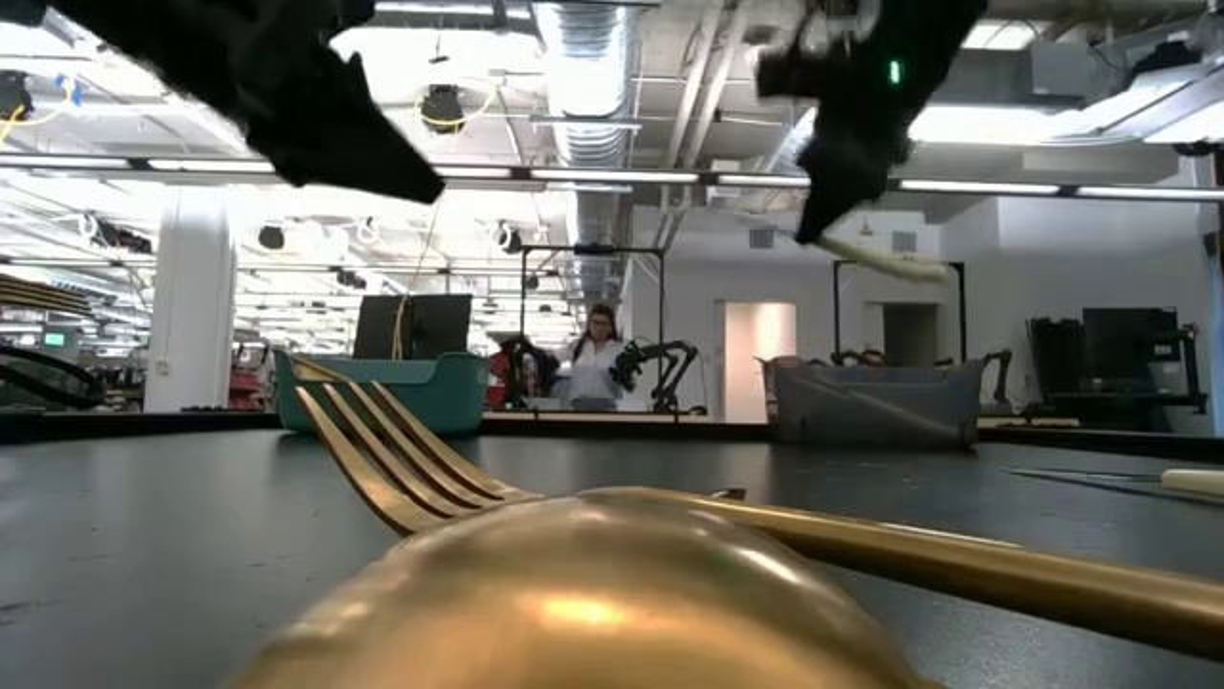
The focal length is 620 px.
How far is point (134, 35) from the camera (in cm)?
29.6
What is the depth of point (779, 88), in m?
0.402
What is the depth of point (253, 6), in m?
0.253
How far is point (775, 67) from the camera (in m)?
0.380
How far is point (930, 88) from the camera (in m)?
0.375
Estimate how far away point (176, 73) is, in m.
0.308
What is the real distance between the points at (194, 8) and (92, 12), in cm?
4.5
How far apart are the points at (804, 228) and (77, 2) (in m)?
0.426
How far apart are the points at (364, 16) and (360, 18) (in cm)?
0.3
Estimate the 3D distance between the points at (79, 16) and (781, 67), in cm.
36.6
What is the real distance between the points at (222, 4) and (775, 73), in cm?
29.9
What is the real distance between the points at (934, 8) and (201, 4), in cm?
37.6
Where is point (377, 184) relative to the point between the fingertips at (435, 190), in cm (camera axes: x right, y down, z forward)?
-3.5, -0.4, 0.2
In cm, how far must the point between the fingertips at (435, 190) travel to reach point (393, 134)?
4.4
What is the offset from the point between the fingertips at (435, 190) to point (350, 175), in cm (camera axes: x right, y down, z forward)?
-4.9, -0.9, -0.2
